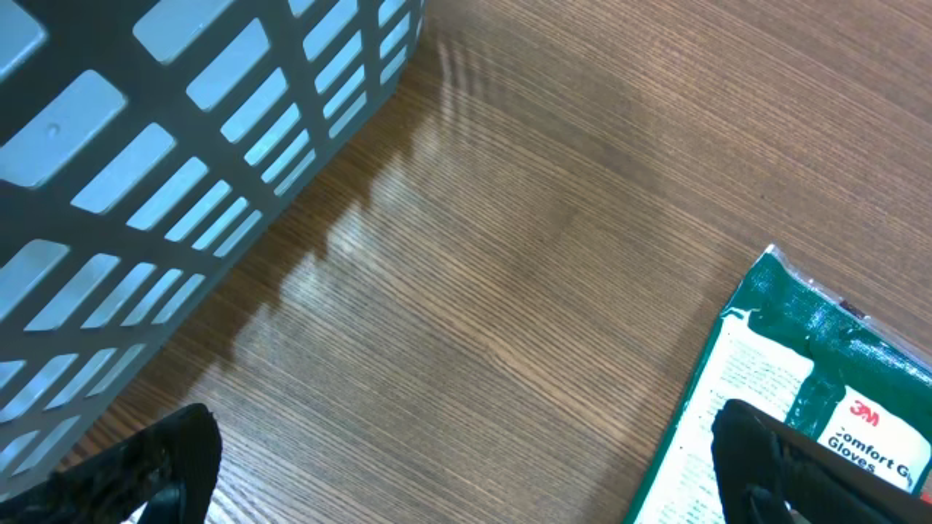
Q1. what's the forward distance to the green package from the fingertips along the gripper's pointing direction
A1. 0.137 meters

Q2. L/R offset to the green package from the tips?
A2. 0.183 meters right

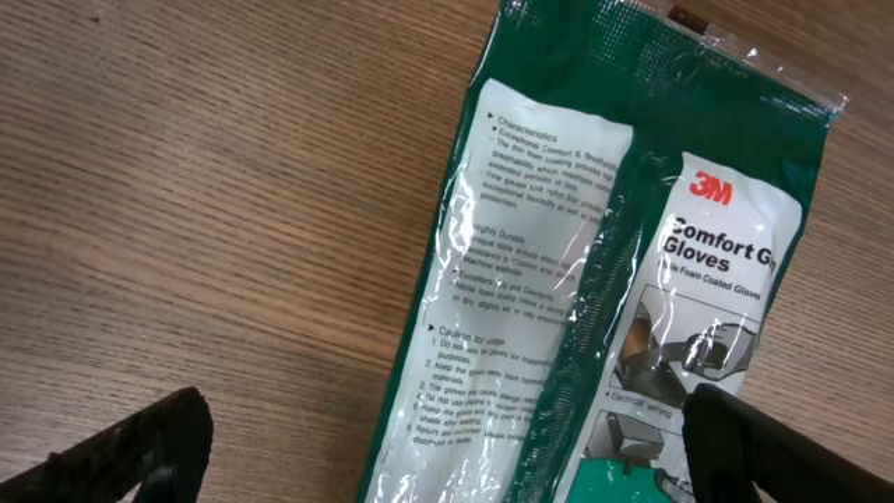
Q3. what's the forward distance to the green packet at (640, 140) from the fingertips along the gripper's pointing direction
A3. 0.082 meters

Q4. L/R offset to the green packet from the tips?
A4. 0.065 meters right

